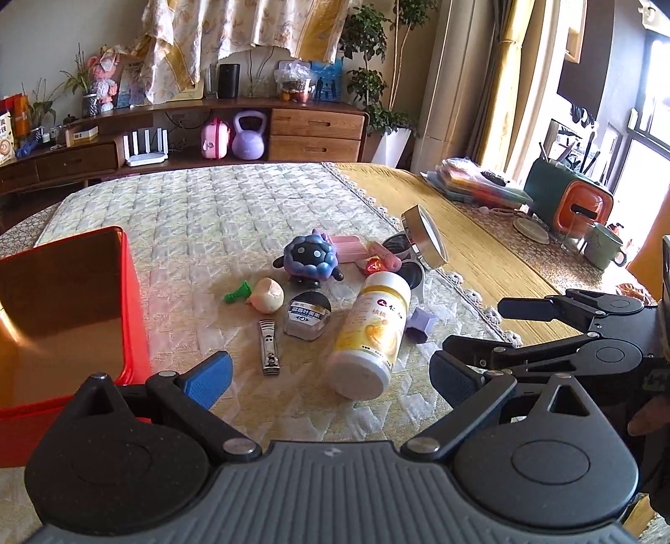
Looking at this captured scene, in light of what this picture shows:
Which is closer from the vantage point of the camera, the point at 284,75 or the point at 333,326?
the point at 333,326

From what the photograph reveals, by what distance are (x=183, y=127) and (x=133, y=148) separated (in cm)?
33.8

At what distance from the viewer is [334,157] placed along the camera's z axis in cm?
162.8

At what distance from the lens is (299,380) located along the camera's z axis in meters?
0.220

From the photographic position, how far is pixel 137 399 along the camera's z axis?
3.04 inches

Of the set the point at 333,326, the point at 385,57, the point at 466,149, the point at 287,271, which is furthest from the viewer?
the point at 466,149

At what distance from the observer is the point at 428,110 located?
1607 millimetres

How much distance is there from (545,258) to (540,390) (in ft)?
1.634

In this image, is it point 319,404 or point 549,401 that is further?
point 319,404

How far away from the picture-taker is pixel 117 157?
1280 mm

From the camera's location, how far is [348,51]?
1400mm

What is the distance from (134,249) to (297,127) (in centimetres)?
138.5

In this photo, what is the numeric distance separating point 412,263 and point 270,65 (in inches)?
69.66

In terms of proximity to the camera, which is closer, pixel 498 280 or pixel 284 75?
pixel 498 280

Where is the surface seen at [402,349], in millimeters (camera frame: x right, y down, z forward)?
(60, 60, 257)

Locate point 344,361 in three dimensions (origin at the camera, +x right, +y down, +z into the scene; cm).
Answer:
(0.8, 5.1, 19.1)

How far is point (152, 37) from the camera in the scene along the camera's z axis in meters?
1.054

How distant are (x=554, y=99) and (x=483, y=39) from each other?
55.9cm

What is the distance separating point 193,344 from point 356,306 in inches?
5.22

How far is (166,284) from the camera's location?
0.278m

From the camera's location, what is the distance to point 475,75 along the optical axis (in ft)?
4.470

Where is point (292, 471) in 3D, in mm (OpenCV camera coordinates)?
(-7, 37, 51)

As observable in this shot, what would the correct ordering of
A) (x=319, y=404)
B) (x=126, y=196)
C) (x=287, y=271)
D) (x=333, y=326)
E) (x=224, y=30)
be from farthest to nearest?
(x=224, y=30), (x=126, y=196), (x=287, y=271), (x=333, y=326), (x=319, y=404)
